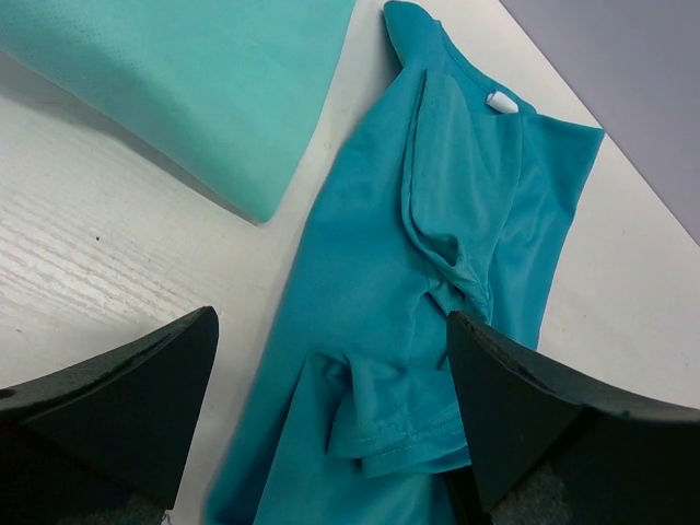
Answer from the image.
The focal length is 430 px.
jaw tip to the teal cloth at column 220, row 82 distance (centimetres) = 12.2
